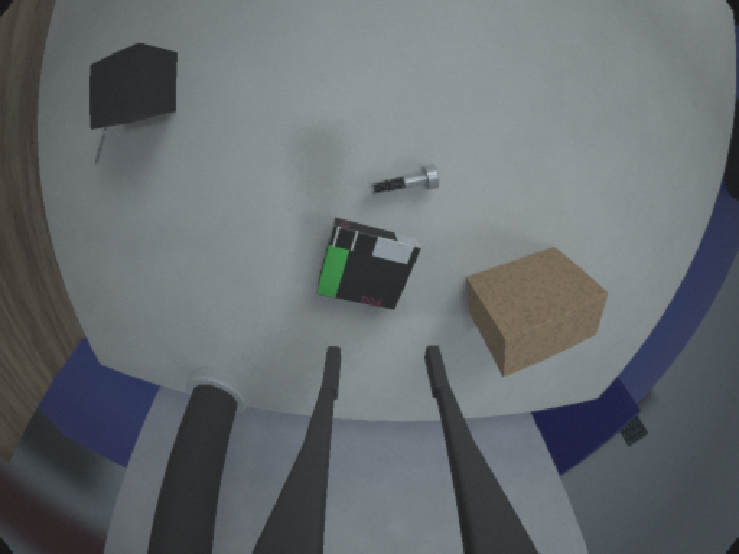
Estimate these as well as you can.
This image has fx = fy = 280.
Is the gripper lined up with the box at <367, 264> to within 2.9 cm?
yes
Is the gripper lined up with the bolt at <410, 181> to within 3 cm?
no
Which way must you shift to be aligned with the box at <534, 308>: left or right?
That's right.
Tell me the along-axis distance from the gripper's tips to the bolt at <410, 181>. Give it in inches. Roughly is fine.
4 in ahead.
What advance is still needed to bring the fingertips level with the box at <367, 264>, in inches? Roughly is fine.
Roughly 3 in ahead of the tips.
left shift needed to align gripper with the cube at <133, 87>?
yes
